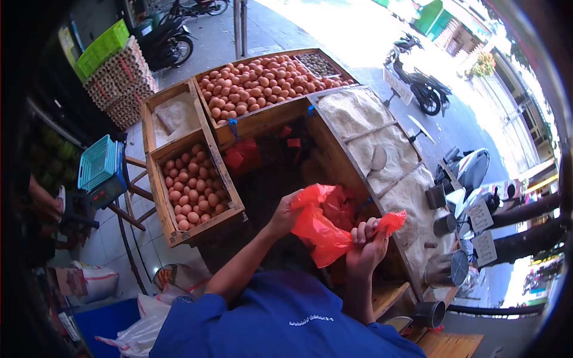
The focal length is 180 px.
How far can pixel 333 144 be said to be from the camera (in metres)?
0.85

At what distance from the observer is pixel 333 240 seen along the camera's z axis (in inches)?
13.99

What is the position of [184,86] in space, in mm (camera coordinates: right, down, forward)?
(-606, -552, 780)

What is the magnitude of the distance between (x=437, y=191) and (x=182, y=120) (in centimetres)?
144.4

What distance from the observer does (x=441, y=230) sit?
2.477ft

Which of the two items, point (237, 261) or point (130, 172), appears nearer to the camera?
point (237, 261)

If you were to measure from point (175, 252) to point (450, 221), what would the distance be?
6.458 ft

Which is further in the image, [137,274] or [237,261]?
[137,274]

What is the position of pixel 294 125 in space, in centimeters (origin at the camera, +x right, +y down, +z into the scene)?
(0.4, -35.4, 102.8)

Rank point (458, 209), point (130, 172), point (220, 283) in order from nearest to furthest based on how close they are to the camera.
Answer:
point (220, 283) → point (458, 209) → point (130, 172)

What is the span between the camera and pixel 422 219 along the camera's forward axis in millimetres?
729

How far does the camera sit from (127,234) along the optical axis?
115.3 centimetres

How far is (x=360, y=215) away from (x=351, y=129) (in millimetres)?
444

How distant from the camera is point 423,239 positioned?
0.73 m

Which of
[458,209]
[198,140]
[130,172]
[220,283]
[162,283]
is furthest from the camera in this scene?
[130,172]

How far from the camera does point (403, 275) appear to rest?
70.1cm

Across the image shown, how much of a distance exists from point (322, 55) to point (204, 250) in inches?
68.25

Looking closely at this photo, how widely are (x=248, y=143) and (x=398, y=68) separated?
127.93 inches

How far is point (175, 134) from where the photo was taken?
2.652ft

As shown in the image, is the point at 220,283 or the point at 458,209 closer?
the point at 220,283

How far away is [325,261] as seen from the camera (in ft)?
1.58

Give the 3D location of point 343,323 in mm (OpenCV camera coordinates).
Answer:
(82, 222, 226)

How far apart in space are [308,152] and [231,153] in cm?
48.4
